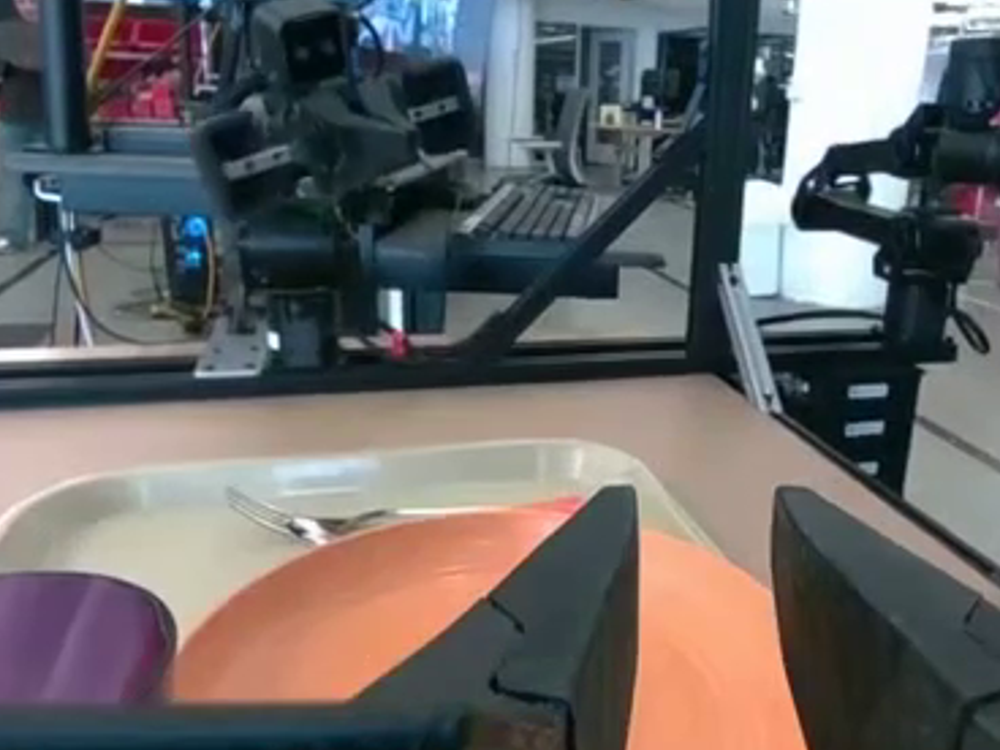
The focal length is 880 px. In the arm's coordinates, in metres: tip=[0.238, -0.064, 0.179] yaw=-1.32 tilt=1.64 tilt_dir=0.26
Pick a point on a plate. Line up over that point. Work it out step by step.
Plate: at (354, 604)
Going straight down, the gripper lands: below the image
Gap right in the image: about -0.126 m
Gap up in the image: about 0.255 m
Image right, in the arm's axes = (cos(yaw), sin(yaw)) = (cos(-1.32), sin(-1.32)) = (0.248, -0.969)
Image up, in the arm's axes = (-sin(yaw), cos(yaw)) = (0.969, 0.248)
Move = gap right * image right + gap up * image up = -0.126 * (0.248, -0.969) + 0.255 * (0.969, 0.248) = (0.216, 0.185) m
Goal = tip + move = (0.238, -0.064) + (0.216, 0.185) = (0.454, 0.121) m
Length of the move = sqrt(0.216^2 + 0.185^2) = 0.284 m
Lined up to begin with (within 0.02 m)? 0.284 >= 0.02, so no
